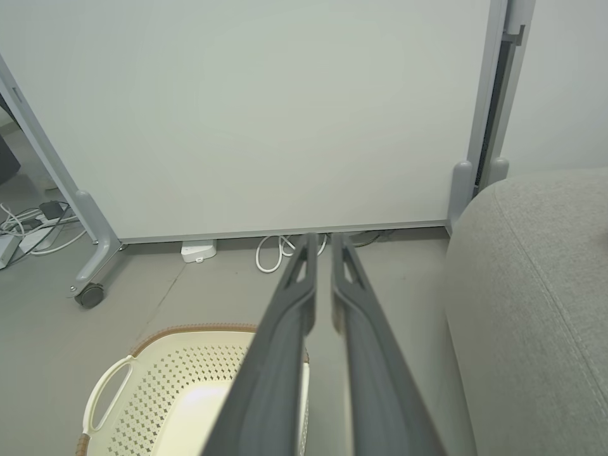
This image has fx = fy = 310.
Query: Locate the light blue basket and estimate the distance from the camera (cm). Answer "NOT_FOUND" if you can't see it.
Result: NOT_FOUND
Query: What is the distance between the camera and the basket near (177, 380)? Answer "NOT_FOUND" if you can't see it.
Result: The camera is separated from the basket near (177, 380) by 56.8 cm.
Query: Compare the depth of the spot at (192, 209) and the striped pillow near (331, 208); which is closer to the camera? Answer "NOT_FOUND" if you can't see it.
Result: NOT_FOUND
